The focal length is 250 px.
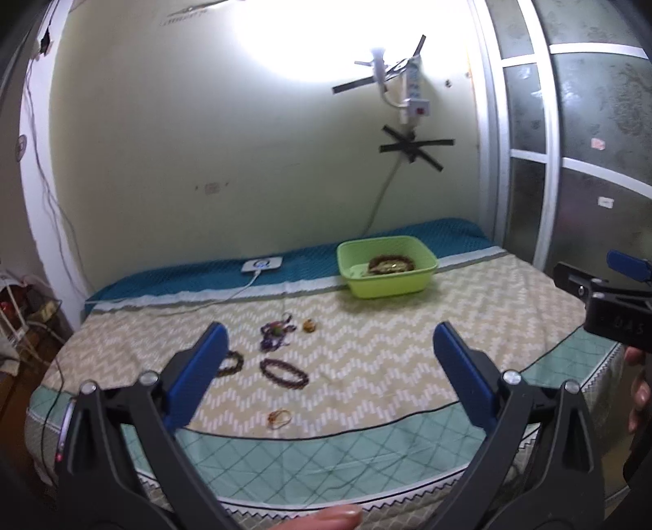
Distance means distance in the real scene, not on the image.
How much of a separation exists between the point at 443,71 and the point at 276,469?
0.92m

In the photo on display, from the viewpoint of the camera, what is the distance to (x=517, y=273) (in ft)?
1.36

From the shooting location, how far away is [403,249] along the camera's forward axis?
547mm

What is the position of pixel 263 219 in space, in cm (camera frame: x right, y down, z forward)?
(-16.1, -10.5, 60.8)

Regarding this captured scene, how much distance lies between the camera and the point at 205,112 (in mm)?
485

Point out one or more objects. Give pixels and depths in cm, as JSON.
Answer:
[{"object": "bed", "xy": [408, 367], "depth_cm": 28.2}]

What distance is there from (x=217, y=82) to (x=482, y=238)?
31.95 inches

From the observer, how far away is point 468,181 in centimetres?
66.3

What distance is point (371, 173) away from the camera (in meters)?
0.61

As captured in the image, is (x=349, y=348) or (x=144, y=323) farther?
(x=144, y=323)

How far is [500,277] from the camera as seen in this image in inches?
16.41

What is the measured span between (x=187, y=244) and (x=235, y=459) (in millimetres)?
548

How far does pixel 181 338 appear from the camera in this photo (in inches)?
14.66

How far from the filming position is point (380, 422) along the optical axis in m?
0.22

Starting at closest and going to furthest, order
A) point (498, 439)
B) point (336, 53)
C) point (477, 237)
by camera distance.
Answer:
point (498, 439), point (336, 53), point (477, 237)

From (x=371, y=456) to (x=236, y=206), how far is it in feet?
1.90

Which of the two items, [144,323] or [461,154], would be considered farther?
[461,154]

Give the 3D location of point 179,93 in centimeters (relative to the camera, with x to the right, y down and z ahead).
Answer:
(-37.7, -42.8, 44.9)
